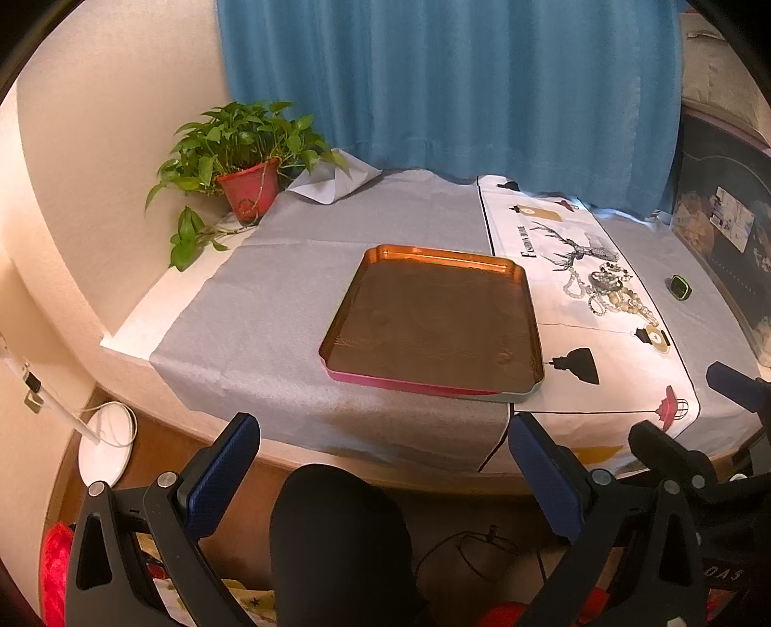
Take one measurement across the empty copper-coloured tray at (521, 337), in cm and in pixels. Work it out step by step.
Physical size: about 26.1 cm
Opposite edges: (337, 310), (539, 335)
Size in pixels = sqrt((539 - 337)^2 + (335 - 310)^2) = 204 px
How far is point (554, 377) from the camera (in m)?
0.298
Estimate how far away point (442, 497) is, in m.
0.665
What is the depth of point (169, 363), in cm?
35.6
